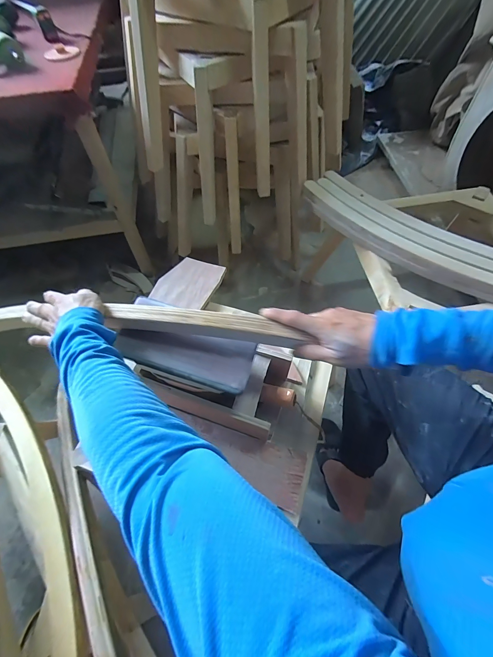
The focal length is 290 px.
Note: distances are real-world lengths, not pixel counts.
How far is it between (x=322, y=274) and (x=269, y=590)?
4.000 ft

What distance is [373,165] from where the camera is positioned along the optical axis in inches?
66.32

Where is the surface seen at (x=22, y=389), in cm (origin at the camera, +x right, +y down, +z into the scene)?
(-80.2, 22.2, 102.3)

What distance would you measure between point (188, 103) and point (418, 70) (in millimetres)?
1683

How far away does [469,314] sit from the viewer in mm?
343

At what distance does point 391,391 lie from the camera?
56.4cm

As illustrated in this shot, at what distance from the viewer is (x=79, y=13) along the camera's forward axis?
1.02 m

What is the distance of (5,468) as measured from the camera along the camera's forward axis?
0.57 metres

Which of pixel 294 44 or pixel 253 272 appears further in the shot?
pixel 253 272

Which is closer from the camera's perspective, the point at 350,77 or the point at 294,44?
the point at 294,44

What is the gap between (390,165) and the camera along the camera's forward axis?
1.66 m

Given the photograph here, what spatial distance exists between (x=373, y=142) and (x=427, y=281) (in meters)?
1.39

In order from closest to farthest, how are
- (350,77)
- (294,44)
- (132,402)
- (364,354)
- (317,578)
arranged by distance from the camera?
(317,578) → (132,402) → (364,354) → (294,44) → (350,77)

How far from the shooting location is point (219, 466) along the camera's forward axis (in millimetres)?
211

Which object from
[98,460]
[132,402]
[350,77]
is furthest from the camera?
[350,77]

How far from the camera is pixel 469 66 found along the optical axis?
1.27m

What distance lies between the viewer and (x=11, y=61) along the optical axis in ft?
2.46

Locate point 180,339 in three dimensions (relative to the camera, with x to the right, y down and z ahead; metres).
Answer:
(-0.104, 0.018, 0.451)

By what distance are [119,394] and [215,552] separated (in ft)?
0.54

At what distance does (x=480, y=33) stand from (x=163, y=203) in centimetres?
137.2

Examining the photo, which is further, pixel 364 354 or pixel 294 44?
pixel 294 44

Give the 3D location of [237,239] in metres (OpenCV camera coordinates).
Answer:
(-0.034, -0.303, 1.023)

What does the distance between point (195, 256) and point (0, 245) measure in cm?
71.0
